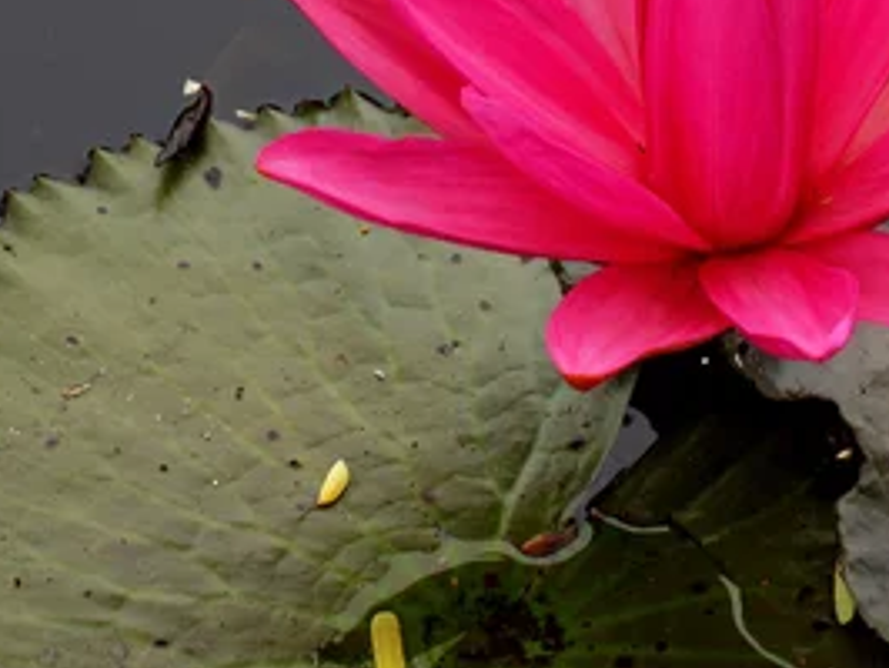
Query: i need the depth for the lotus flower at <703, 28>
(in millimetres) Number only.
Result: 488
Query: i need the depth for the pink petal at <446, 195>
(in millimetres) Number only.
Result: 505
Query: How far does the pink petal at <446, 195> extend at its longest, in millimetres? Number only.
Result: 66
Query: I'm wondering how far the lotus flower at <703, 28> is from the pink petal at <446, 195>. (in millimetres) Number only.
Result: 51
